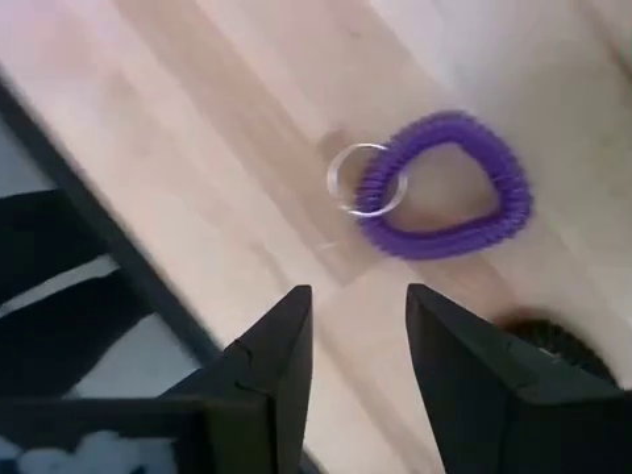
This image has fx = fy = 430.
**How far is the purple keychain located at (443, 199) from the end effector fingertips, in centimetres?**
The purple keychain located at (443, 199) is 5.0 centimetres away.

